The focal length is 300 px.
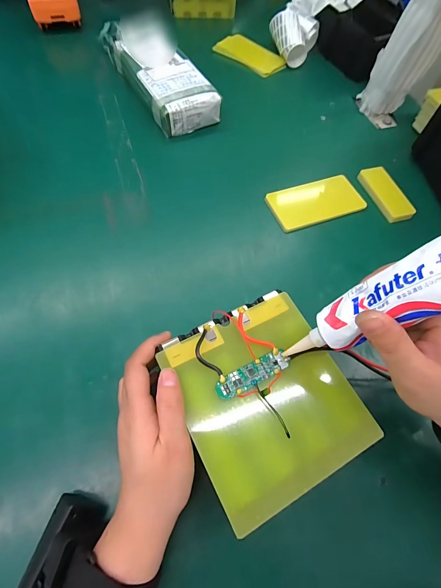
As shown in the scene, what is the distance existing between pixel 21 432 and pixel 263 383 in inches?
9.28

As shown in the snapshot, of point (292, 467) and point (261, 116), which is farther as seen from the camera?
point (261, 116)

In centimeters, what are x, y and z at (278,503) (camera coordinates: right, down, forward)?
(4.1, 14.9, 21.4)

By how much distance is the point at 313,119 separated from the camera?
1.766 feet

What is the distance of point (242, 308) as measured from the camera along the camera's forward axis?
28.0 cm

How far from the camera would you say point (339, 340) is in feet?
0.675

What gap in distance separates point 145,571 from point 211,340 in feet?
0.532

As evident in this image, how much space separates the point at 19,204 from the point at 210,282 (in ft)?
0.954

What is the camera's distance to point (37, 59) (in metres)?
0.578

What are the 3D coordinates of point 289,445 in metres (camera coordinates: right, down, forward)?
(0.053, 0.116, 0.231)

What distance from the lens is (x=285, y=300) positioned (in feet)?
0.933

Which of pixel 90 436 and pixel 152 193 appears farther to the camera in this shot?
pixel 152 193

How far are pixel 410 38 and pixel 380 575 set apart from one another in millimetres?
669

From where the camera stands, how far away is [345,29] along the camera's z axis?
57.5cm

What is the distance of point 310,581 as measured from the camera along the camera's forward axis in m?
0.253

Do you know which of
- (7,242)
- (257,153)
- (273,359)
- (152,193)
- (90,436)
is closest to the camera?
(273,359)

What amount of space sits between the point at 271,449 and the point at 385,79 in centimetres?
59.8

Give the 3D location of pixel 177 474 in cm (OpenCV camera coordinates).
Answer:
(-3.1, 12.8, 21.4)

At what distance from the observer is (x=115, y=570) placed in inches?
7.64

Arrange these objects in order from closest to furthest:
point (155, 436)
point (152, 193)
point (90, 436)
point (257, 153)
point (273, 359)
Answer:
1. point (155, 436)
2. point (273, 359)
3. point (90, 436)
4. point (152, 193)
5. point (257, 153)

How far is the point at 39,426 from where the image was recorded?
11.34 inches

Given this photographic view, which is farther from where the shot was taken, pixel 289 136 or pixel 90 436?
pixel 289 136

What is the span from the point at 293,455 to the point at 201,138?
0.477m
